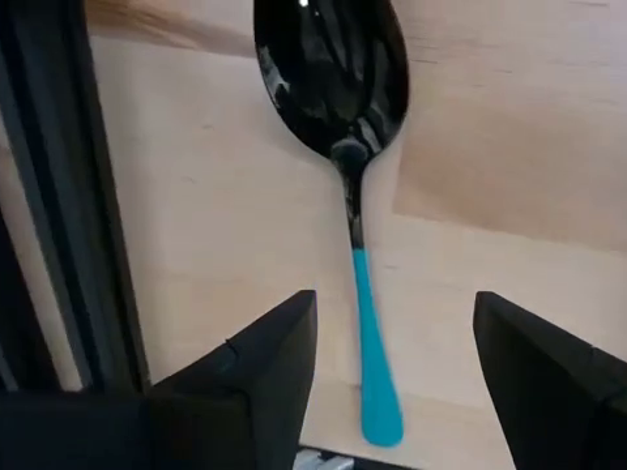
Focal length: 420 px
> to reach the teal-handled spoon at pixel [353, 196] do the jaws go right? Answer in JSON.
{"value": false}
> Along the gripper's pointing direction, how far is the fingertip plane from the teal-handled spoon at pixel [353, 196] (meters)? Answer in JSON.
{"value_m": 0.045}
